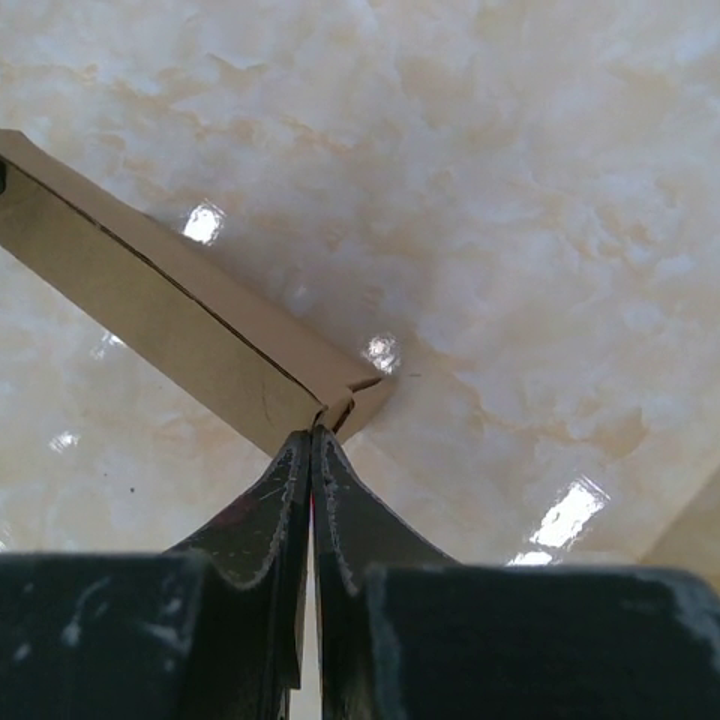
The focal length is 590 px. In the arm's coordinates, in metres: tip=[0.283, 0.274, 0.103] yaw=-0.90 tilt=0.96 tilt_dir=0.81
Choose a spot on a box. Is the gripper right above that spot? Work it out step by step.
Box: pixel (272, 378)
Going straight down, the gripper lands at: (358, 430)
Offset right in the picture: about -0.011 m
Offset up in the picture: about 0.017 m
Picture right, in the arm's axes = (cos(yaw), sin(yaw)) = (cos(-0.90), sin(-0.90)) = (0.622, -0.783)
Picture up, in the arm's axes = (-sin(yaw), cos(yaw)) = (0.783, 0.622)
Move = offset right * picture right + offset up * picture up = -0.011 * (0.622, -0.783) + 0.017 * (0.783, 0.622) = (0.006, 0.019) m
Target = tip + move = (0.283, 0.274) + (0.006, 0.019) = (0.289, 0.293) m
Distance to move = sqrt(0.006^2 + 0.019^2) = 0.01992 m
Lined up (within 0.02 m)? 0.01992 < 0.02, so yes
